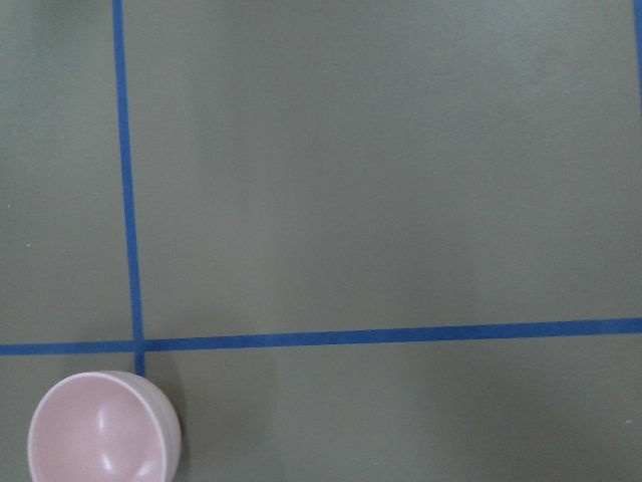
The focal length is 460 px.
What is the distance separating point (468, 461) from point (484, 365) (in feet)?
0.229

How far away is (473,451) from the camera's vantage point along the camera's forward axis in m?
0.327

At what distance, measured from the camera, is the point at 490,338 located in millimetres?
325

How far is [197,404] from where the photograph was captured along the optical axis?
1.245ft

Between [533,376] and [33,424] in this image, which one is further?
[33,424]

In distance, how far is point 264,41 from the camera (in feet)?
1.208

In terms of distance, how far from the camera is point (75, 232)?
0.411 m

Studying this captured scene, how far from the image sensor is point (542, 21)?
31.9cm

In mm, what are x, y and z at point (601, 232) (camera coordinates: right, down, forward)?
(187, -5, 309)

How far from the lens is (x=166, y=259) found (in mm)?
388

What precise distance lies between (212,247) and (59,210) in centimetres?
15.4

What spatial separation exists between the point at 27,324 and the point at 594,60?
1.664 feet

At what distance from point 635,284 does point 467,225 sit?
113 mm

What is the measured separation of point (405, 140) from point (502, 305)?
0.137 metres

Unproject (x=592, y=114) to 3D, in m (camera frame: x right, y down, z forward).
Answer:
(0.182, -0.084, 0.311)

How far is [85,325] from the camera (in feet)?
1.336

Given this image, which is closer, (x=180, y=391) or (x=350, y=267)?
(x=350, y=267)

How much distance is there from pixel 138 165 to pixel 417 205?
0.237 m

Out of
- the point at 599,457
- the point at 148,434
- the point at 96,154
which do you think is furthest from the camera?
the point at 96,154

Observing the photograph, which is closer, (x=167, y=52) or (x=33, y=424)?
(x=33, y=424)

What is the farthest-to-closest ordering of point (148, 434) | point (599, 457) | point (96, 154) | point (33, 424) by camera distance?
point (96, 154) → point (148, 434) → point (33, 424) → point (599, 457)

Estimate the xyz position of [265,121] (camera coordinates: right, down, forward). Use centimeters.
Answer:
(-4.4, -9.4, 36.7)

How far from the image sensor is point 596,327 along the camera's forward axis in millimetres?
309
